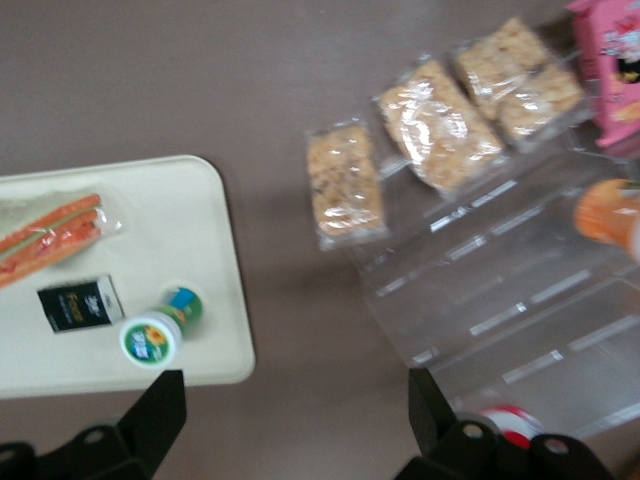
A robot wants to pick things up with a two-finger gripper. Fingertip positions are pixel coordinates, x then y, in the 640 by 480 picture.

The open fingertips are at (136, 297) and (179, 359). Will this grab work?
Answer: Yes

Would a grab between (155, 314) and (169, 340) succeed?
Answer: No

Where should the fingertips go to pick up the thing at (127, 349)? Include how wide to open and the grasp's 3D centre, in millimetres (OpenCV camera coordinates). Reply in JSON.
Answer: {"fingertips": [[131, 303], [190, 353]], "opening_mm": 77, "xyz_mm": [-166, 90, 389]}

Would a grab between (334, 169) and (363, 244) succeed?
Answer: No

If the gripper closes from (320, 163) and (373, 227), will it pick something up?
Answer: No

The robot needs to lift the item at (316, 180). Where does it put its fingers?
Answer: [[301, 190], [390, 175]]

